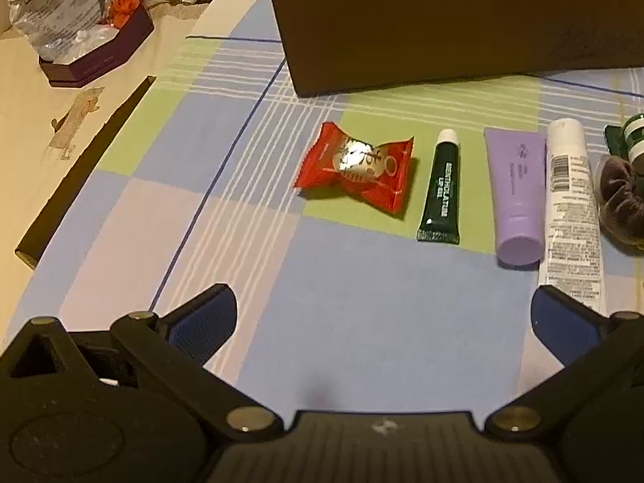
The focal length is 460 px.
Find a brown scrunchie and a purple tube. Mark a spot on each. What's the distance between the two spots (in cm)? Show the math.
Brown scrunchie: pixel (641, 194), depth ≈ 25.1 cm
Purple tube: pixel (514, 194), depth ≈ 26.3 cm
Offset across the image ≈ 8.3 cm
Depth offset = 26.3 - 25.1 = 1.2 cm
Total distance = √(offset across the image² + depth offset²) = √(8.3² + 1.2²) = 8.4 cm
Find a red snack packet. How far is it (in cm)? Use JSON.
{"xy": [358, 167], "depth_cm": 27.8}
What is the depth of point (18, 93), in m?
0.828
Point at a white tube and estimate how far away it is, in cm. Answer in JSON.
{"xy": [570, 209], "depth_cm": 25.9}
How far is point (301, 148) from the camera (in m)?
0.315
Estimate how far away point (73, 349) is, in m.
0.070
